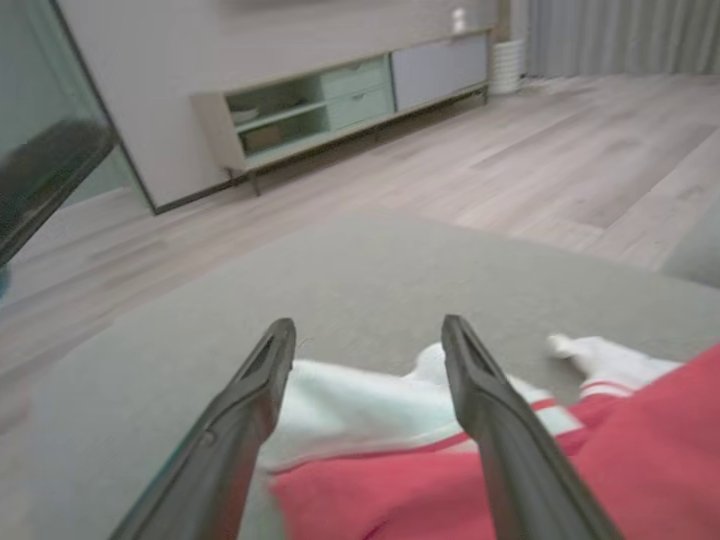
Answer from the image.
* **camera depth of the point at <319, 22>:** 2.19 m
* **the point at <172, 254> camera distance:** 1.54 m
* **range to the point at <137, 217>:** 2.09 m
